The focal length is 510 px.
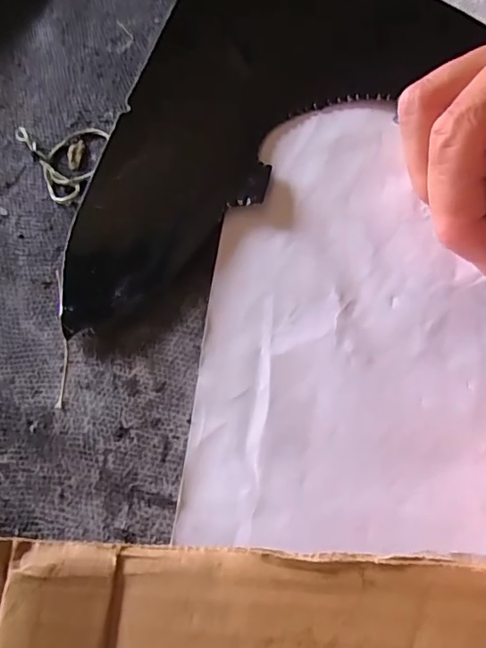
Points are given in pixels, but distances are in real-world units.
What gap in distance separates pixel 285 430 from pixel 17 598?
0.085m

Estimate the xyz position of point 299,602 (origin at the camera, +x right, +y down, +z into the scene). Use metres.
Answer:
(0.015, 0.073, 0.134)

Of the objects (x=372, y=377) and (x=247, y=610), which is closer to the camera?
(x=247, y=610)

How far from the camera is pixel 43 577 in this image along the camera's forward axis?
0.136 meters

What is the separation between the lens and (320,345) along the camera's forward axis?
16.8 centimetres

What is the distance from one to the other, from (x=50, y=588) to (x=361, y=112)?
191 millimetres

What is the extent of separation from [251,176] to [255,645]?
0.147m

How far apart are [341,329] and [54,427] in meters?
0.099

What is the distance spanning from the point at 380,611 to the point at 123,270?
0.129 m

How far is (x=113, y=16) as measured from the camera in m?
0.228

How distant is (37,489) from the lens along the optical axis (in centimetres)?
16.0

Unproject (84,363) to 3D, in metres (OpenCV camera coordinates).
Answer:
(-0.053, 0.013, 0.173)

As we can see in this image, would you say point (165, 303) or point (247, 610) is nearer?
point (247, 610)

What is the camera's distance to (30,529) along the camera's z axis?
0.512ft

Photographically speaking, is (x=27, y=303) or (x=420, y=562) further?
(x=27, y=303)

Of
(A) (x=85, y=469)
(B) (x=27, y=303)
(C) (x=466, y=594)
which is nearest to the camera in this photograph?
(C) (x=466, y=594)

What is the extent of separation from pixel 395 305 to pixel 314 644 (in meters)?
0.102

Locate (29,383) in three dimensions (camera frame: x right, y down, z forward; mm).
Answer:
(-71, 20, 172)

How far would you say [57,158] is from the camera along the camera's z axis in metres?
0.203

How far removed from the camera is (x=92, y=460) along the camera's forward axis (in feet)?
0.528

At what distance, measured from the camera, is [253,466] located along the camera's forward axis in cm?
15.5

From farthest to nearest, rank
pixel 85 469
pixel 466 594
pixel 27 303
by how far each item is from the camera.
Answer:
pixel 27 303 > pixel 85 469 > pixel 466 594

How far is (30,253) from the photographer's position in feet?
0.624
